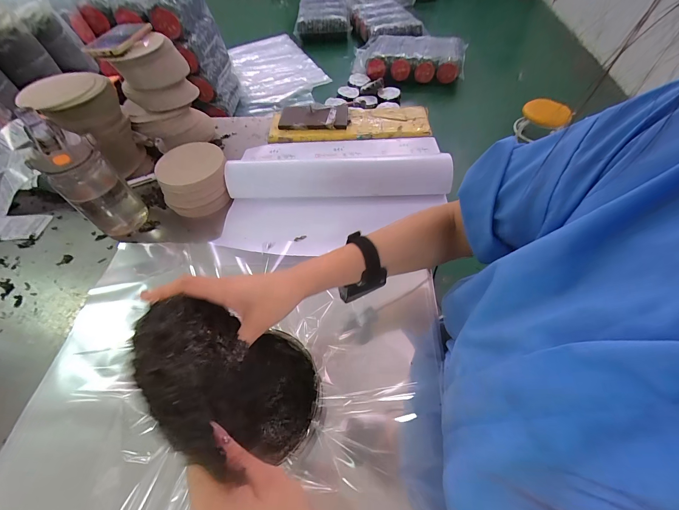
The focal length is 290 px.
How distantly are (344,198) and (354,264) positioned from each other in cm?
30.5

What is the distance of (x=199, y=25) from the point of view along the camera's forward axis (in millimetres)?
1760

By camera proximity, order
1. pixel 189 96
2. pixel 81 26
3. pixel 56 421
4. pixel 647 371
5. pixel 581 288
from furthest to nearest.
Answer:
pixel 81 26 → pixel 189 96 → pixel 56 421 → pixel 581 288 → pixel 647 371

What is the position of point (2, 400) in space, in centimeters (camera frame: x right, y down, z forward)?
(-52.1, 22.3, 44.9)

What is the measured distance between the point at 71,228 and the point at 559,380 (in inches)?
34.91

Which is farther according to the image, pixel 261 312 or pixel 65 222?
pixel 65 222

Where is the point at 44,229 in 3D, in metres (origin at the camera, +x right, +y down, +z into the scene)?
(-0.659, -0.057, 0.649)

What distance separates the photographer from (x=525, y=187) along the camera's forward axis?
0.275m

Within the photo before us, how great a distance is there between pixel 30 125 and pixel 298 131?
502mm

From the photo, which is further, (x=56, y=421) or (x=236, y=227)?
(x=236, y=227)

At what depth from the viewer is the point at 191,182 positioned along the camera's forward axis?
59.8 centimetres

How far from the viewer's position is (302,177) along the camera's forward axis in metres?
0.635

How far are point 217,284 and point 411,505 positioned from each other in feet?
1.438

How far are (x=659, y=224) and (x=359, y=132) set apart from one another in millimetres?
663

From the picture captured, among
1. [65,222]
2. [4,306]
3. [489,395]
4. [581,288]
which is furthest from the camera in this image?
[65,222]

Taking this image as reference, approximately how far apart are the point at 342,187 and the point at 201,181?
0.964ft

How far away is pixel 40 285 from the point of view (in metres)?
0.563

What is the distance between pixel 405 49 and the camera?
1890 mm

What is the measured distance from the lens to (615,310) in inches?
6.85

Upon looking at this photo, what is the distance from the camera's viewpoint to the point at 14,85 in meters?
1.053

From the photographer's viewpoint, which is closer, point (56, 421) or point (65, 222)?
point (56, 421)

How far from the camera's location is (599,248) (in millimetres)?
194

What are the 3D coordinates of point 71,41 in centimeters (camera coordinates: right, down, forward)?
(-118.9, -94.6, 129.1)
